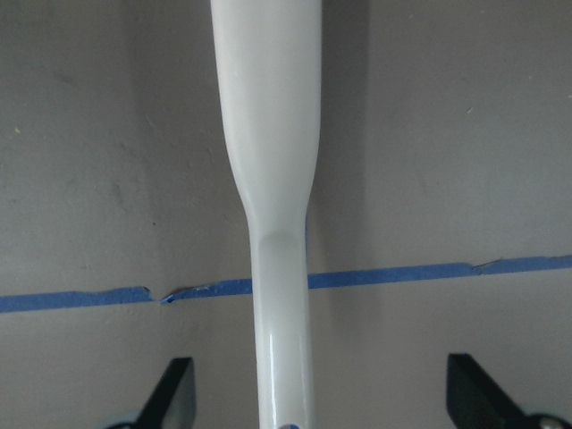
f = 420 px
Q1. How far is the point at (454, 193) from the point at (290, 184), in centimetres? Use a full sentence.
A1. The distance from the point at (454, 193) to the point at (290, 184) is 11.8 centimetres.

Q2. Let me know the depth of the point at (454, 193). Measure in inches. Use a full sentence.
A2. In camera coordinates, the point at (454, 193) has a depth of 9.2 inches.

